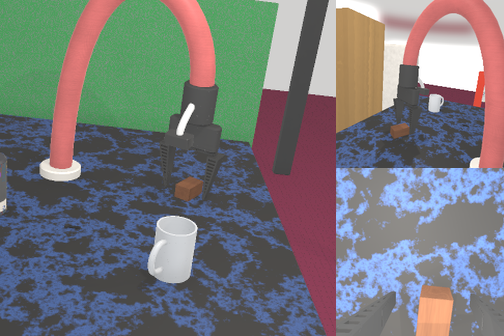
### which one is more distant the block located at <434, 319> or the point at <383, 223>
Comparing how far the block located at <434, 319> and the point at <383, 223> are from the camera, the farther is the point at <383, 223>.

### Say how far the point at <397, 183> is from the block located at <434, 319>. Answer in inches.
In the real scene, the point at <397, 183> and the block located at <434, 319> are separated by 6.1 inches, point to point.

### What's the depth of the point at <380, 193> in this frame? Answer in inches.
The depth at the point at <380, 193> is 5.5 inches.

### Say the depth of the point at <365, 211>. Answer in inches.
In this image, the depth of the point at <365, 211> is roughly 5.7 inches.

